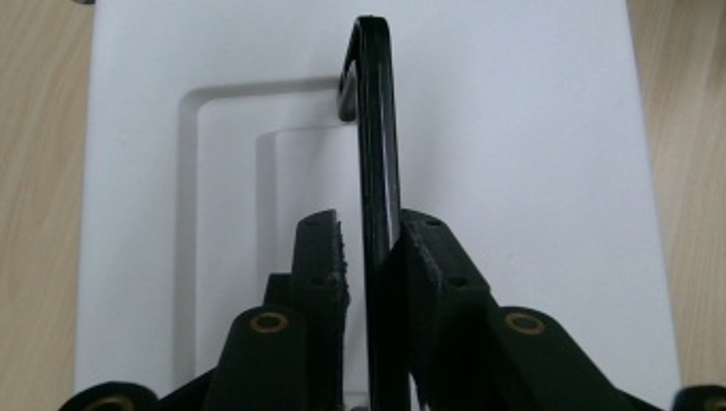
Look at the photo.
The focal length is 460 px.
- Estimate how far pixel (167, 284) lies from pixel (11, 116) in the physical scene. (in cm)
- Estimated: 26.6 cm.
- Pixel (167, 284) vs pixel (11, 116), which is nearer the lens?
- Closer: pixel (167, 284)
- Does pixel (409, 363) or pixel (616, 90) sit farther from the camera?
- Pixel (616, 90) is the more distant one.
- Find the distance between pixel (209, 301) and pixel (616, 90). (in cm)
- Straight line: 13.8 cm.
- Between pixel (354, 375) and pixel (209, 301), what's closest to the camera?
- Pixel (354, 375) is nearer the lens.
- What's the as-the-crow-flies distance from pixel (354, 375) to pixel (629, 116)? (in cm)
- approx 10.8 cm
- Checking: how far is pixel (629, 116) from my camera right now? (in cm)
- Around 14.1 cm.
